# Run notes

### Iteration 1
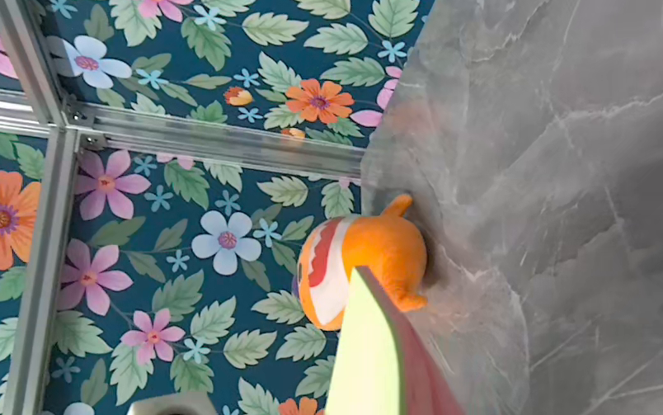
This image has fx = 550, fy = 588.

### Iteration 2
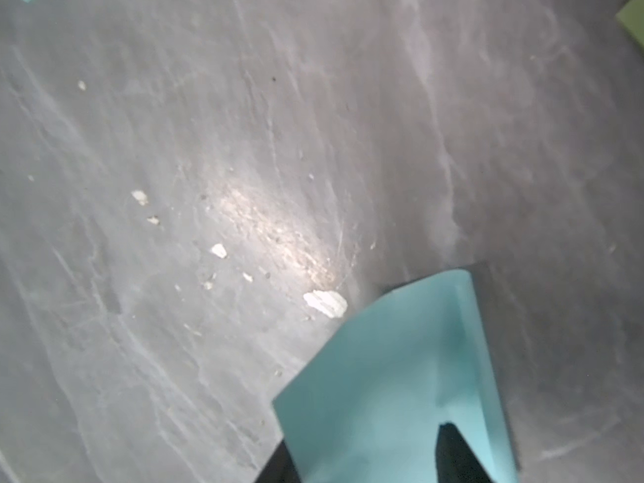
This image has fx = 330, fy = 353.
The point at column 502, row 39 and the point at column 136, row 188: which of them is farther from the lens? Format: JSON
{"answer": "point at column 136, row 188"}
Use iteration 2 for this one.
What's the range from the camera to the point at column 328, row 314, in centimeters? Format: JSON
{"answer_cm": 10.4}
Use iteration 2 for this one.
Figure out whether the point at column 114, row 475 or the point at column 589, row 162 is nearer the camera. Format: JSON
{"answer": "point at column 589, row 162"}
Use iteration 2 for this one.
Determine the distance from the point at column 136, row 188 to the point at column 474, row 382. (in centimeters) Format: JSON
{"answer_cm": 11.7}
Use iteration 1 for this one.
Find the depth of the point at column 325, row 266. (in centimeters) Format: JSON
{"answer_cm": 54.0}
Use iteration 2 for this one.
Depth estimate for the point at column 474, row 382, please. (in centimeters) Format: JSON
{"answer_cm": 9.7}
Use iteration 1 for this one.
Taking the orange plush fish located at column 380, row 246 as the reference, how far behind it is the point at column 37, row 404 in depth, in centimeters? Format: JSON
{"answer_cm": 16.7}
